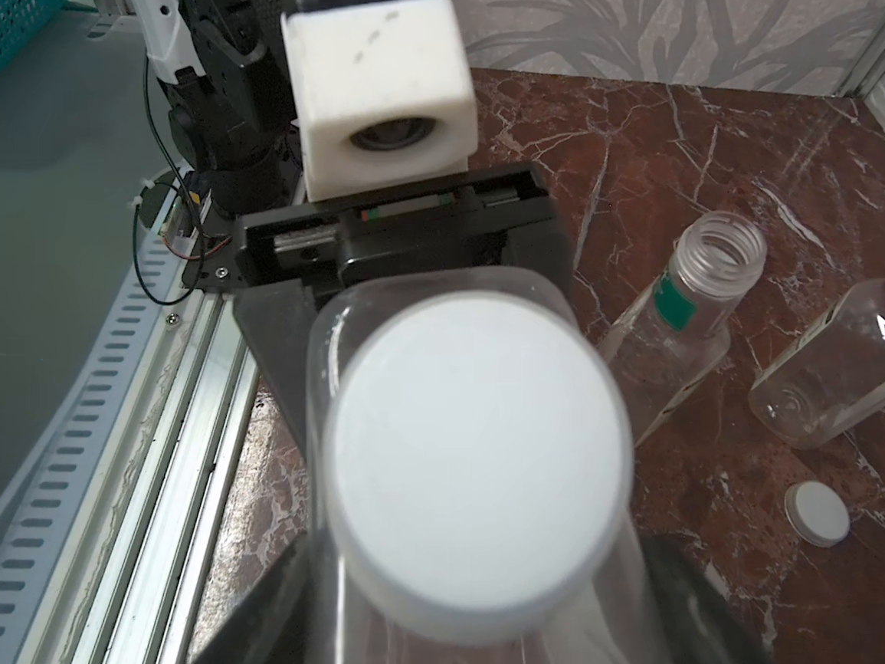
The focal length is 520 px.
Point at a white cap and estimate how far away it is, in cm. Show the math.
Location: (478, 454)
Opposite edges: (348, 574), (596, 355)
Apparent span = √((596 - 348)² + (574 - 355)²) = 331 px
Actual span ≈ 3.9 cm
Depth = focal length · actual span / apparent span = 520 · 3.9 / 331 = 6.1 cm
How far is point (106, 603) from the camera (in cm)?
31.6
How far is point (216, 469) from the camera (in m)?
0.366
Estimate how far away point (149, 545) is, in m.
0.336
